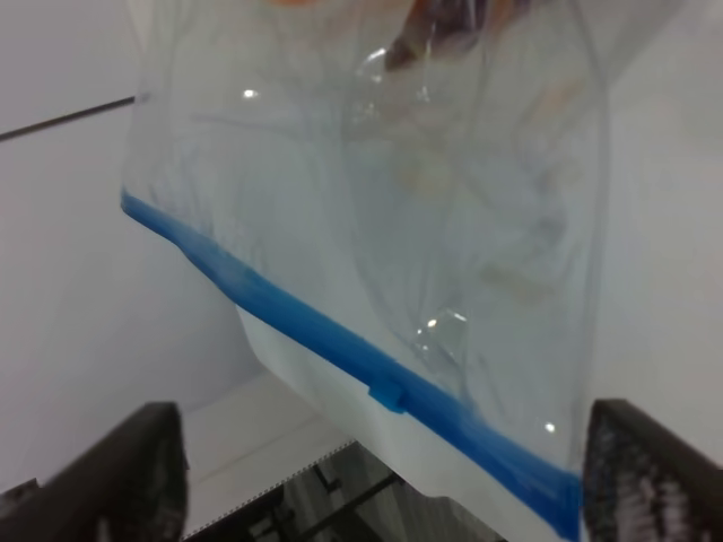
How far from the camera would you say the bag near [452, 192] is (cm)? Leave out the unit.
31.2
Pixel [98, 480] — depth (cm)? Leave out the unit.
9.0
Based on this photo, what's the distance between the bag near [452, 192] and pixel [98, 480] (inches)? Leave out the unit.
9.6
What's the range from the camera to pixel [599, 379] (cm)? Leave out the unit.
27.0
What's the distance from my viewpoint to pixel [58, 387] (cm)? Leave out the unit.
88.1
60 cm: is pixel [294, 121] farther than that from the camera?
Nope
